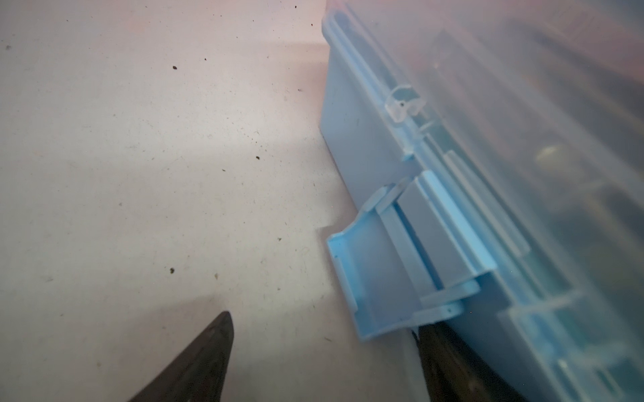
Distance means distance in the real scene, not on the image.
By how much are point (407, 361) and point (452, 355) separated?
47mm

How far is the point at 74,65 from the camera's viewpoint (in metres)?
0.17

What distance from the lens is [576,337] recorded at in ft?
0.17

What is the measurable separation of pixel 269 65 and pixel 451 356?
0.24 metres

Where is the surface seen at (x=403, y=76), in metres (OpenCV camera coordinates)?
(0.031, -0.045, 0.089)

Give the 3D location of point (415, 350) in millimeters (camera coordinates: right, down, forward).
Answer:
(45, 71, 111)

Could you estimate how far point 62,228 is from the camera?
0.11m

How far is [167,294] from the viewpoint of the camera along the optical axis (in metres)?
0.11

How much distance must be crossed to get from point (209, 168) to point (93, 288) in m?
0.08

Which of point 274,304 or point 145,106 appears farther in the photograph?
point 145,106

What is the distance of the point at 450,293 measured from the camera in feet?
0.23

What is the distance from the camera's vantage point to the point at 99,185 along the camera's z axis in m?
0.13

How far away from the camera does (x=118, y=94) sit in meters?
0.17

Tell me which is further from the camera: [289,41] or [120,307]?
[289,41]

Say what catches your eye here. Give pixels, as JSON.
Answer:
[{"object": "latch", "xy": [376, 278]}]

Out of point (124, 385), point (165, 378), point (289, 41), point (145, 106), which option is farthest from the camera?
point (289, 41)

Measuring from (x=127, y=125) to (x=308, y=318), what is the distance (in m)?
0.17

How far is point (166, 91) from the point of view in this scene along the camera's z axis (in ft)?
0.57
